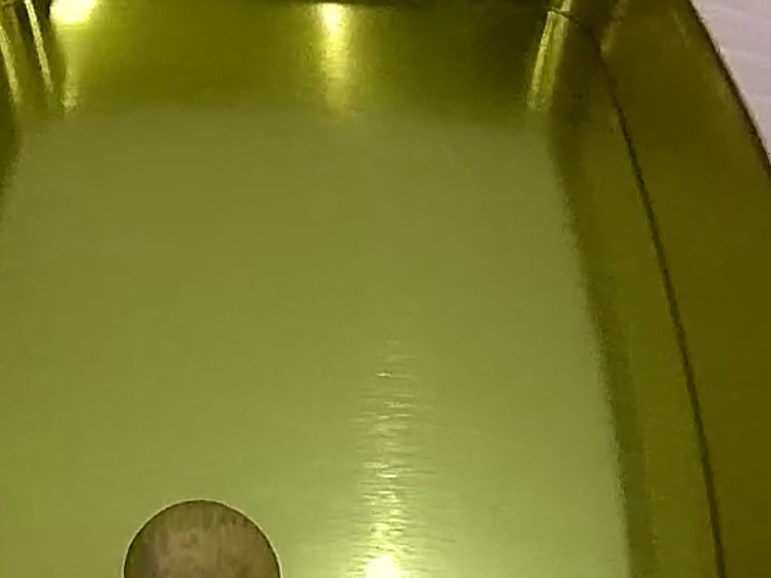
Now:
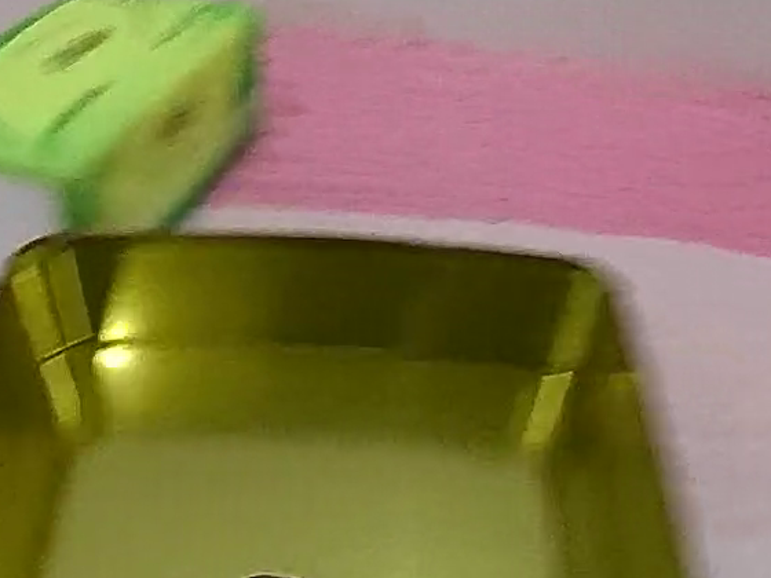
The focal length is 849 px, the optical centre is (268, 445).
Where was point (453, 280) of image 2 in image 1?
out of view
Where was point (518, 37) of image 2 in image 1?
out of view
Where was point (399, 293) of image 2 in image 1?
out of view
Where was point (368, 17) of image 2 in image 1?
out of view
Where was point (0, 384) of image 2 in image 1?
out of view
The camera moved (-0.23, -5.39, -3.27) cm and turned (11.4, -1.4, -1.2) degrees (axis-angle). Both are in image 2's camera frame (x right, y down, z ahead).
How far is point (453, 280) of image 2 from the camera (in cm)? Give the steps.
Match in image 1: out of view, so can't triangulate
Estimated depth ~ 23.9 cm
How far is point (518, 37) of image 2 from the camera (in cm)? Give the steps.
Match in image 1: out of view, so can't triangulate
Estimated depth ~ 38.8 cm
